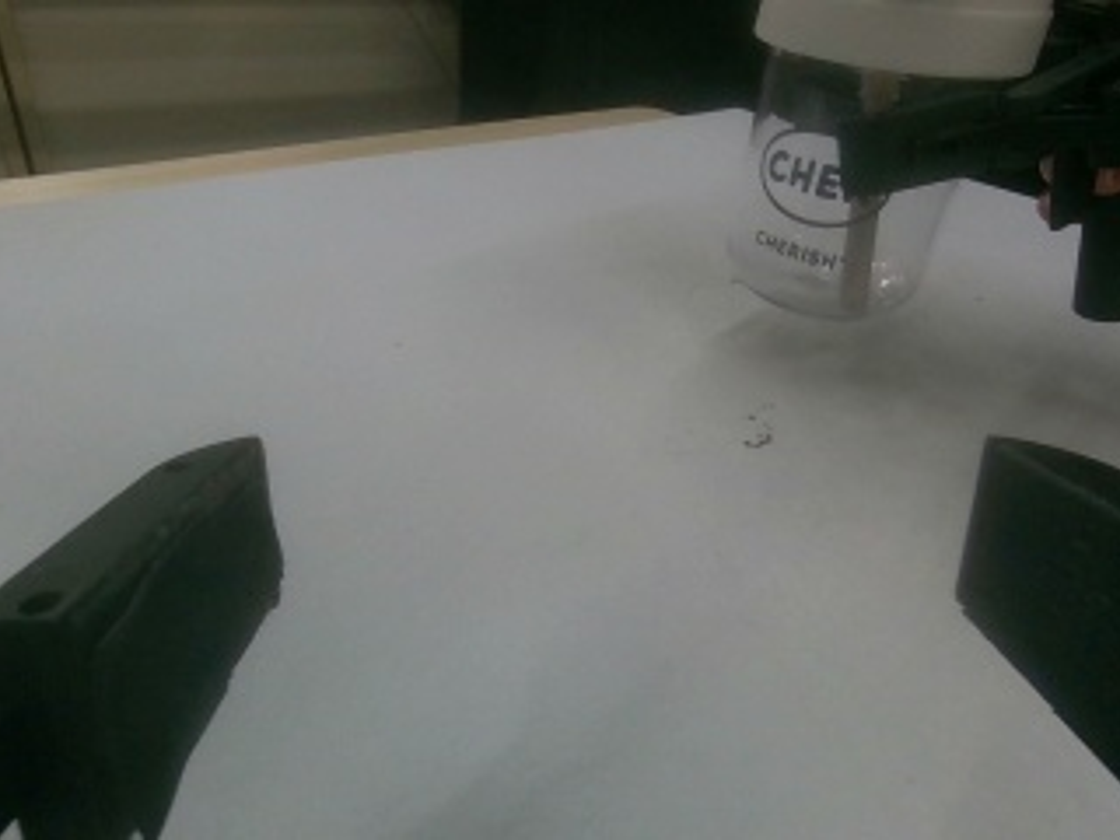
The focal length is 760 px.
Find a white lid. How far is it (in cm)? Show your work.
Pixel: (957, 40)
Edge pixels: (761, 38), (1044, 38)
Size in pixels = 1044 - 761 = 283 px
Real size ≈ 7.8 cm
Distance from the camera = focal length * real size / size in pixels = 760 * 7.8 / 283 = 20.9 cm
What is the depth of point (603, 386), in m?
0.271
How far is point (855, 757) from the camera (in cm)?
16.0
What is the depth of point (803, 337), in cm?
32.1
